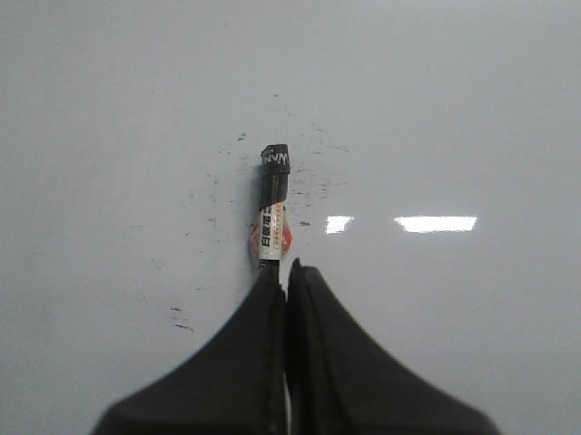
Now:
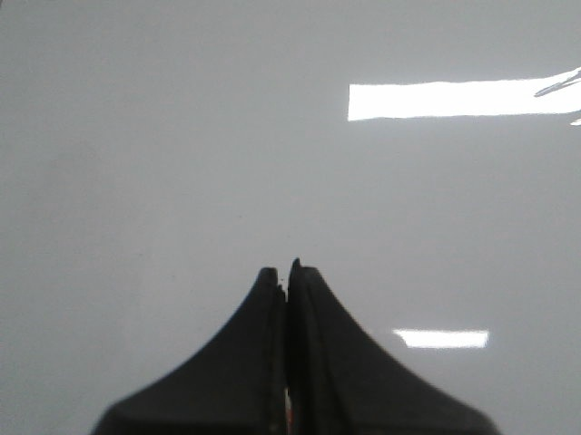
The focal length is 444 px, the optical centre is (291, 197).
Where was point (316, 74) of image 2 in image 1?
out of view
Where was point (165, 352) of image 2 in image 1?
[150, 170]
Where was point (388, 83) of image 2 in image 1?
out of view
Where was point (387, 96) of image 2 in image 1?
out of view
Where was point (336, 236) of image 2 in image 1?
[340, 45]
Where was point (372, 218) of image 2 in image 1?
[383, 24]
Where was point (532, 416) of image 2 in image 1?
[546, 232]
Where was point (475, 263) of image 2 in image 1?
[499, 73]
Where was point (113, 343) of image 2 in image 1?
[92, 162]
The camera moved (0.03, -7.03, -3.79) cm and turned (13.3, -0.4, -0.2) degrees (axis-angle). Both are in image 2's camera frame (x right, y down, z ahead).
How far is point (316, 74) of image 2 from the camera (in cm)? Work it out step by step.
In image 1: out of view, so can't triangulate
Depth ≈ 45.6 cm
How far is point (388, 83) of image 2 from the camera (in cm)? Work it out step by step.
In image 1: out of view, so can't triangulate
Depth ≈ 45.0 cm
